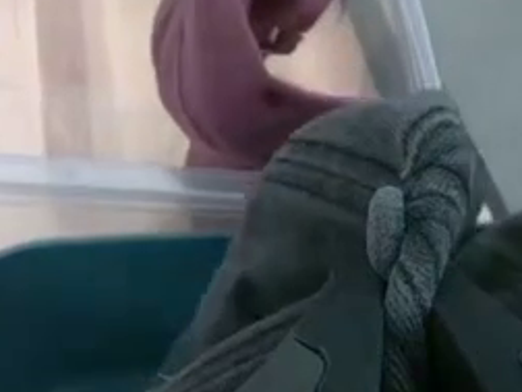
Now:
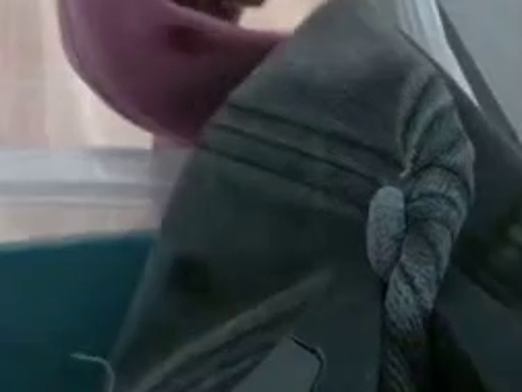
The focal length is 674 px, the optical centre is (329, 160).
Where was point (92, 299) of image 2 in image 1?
[164, 276]
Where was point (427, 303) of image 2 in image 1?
on the gripper
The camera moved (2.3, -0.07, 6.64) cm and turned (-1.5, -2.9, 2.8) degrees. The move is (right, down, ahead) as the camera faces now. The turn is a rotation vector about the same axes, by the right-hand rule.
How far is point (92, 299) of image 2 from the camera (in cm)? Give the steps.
In image 1: (164, 276)
Lens distortion: small
Without the rotation = (164, 276) rotated by (1.5, 2.9, -2.8) degrees = (206, 264)
Shift in x = 206 - 92 = 114 px
Pixels from centre = 206 - 329 = -123 px
Depth = (focal length * move right - pixels from centre * move ahead) / shift = (674 * 2.3 - (-123) * 6.64) / 114 = (1550.2 - (-816.72)) / 114 = 2366.92 / 114 = 20.8 cm
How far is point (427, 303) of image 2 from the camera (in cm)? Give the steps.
In image 1: it moves with the camera, so can't triangulate
Depth: about 8.7 cm
